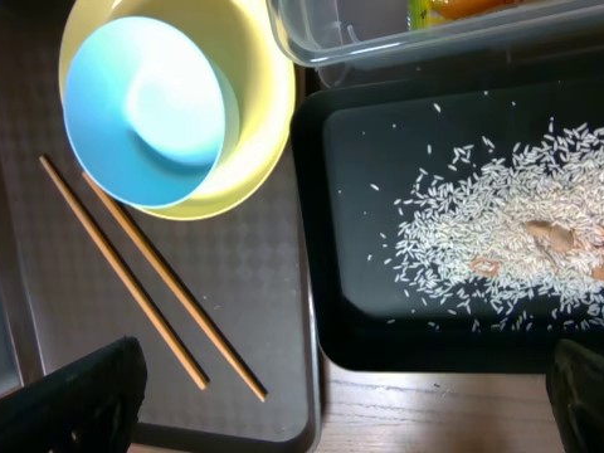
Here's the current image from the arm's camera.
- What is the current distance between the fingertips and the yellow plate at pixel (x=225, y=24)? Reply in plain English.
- From the end effector fingertips to the yellow plate it is 26.9 cm.
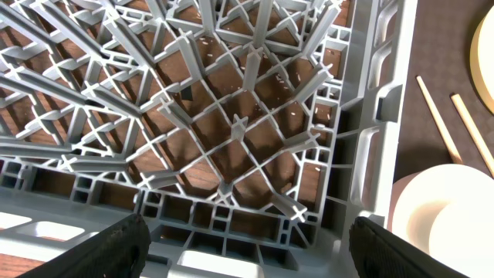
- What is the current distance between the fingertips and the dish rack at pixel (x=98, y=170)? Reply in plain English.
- From the end effector fingertips to the dish rack it is 15.6 cm.
